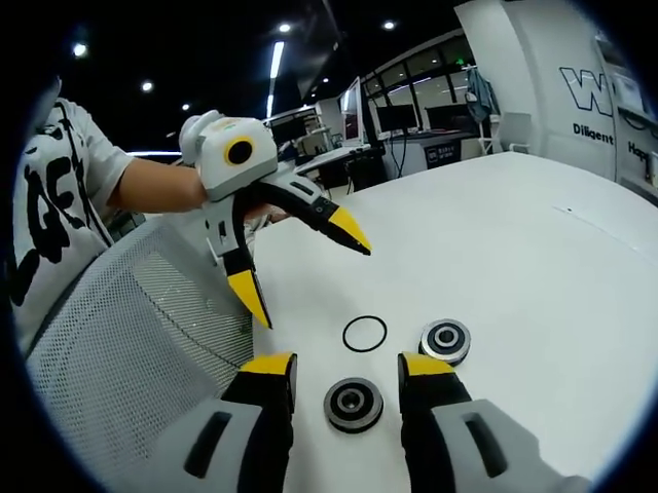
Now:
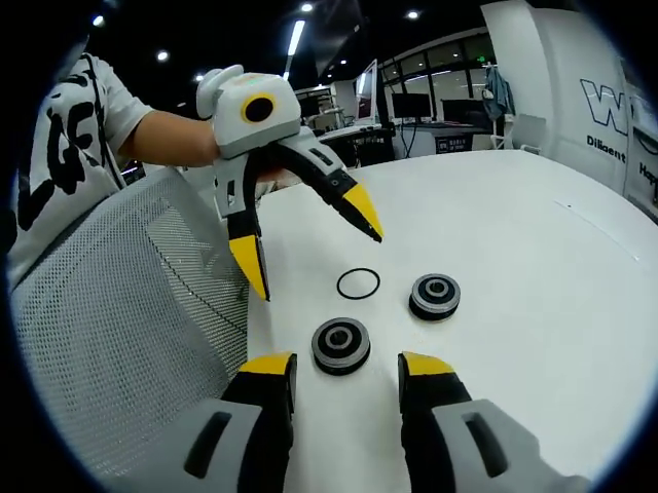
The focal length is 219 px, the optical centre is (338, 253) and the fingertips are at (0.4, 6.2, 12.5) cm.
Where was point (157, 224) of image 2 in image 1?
[152, 279]
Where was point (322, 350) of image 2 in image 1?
[334, 412]
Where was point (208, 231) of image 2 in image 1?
[203, 279]
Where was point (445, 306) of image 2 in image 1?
[456, 355]
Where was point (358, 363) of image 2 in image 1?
[371, 422]
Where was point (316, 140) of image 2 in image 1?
[295, 172]
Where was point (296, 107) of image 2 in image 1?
[273, 146]
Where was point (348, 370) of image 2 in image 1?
[361, 429]
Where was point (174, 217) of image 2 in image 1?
[168, 269]
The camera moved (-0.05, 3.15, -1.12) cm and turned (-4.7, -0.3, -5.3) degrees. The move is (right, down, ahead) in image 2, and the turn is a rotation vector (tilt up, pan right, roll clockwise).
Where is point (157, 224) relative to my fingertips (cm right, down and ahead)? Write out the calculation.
Match in image 1: (152, 279)
Lens distortion: too large to triangulate
Estimated depth ≈ 17.7 cm
Right of the camera ≈ -19.7 cm
Down from the camera ≈ -3.2 cm
Offset = (right, down, depth) - fingertips = (-19.7, -3.2, 17.7) - (0.4, 6.2, 12.5) = (-20.1, -9.4, 5.2) cm
Is that point where the fingertips would close? no
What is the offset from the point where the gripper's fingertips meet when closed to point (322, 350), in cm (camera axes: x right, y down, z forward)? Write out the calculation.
Match in image 1: (334, 412)
Lens distortion: too large to triangulate
Estimated depth ≈ 14.1 cm
Right of the camera ≈ -1.1 cm
Down from the camera ≈ 6.7 cm
Offset = (right, down, depth) - fingertips = (-1.1, 6.7, 14.1) - (0.4, 6.2, 12.5) = (-1.5, 0.5, 1.6) cm
Is that point where the fingertips would close? no
